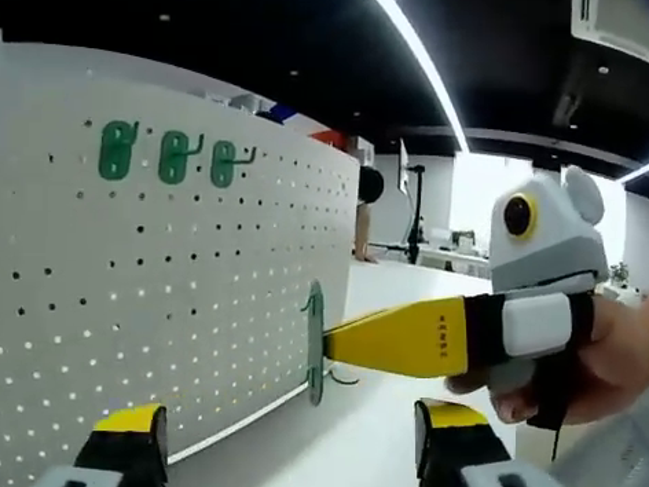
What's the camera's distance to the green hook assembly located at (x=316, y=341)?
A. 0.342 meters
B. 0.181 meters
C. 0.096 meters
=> C
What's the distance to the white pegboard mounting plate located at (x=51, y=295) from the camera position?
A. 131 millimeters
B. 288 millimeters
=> A
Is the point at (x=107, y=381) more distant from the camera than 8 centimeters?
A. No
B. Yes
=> B
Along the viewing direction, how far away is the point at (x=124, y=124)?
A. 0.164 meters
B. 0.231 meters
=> A
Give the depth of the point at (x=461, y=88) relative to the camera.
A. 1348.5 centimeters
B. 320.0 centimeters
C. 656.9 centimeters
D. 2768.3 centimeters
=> B
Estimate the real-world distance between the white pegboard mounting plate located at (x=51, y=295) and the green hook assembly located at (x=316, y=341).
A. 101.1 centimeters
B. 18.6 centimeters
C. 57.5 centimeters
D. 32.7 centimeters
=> B
